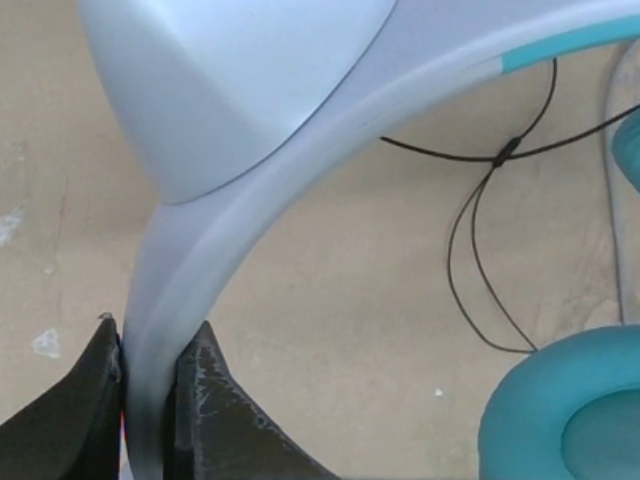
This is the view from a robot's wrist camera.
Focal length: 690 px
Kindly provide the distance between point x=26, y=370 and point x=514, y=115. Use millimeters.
348 millimeters
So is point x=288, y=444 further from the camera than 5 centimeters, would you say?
yep
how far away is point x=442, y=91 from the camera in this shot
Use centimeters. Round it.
10 centimeters
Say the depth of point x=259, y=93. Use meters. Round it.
0.09 meters
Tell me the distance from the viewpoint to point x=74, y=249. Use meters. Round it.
0.37 meters
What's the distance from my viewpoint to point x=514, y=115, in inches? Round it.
19 inches
